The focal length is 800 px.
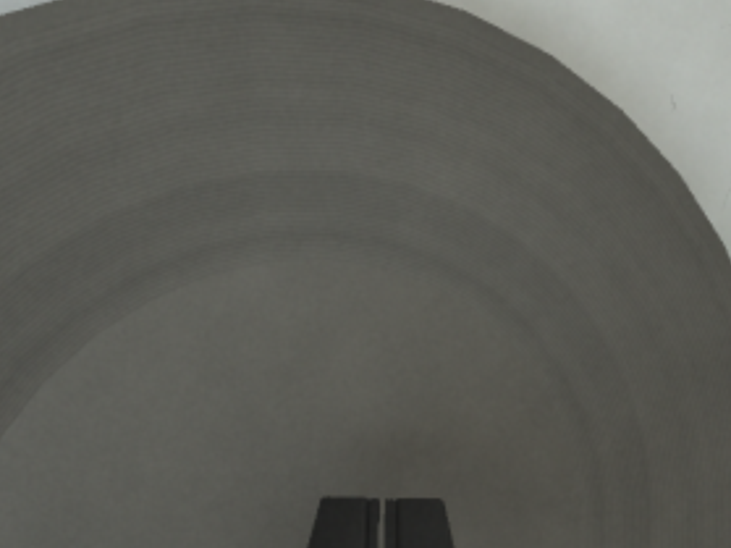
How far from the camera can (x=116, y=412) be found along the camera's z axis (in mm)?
141

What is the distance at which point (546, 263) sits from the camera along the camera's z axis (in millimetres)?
167

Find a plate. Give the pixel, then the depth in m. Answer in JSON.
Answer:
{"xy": [145, 402], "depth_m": 0.143}

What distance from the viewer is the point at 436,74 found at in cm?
14.9

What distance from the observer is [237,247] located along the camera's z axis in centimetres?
14.7

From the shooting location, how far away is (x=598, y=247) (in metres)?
0.17

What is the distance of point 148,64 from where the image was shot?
13.0 centimetres

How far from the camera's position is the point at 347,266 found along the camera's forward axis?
6.16 inches
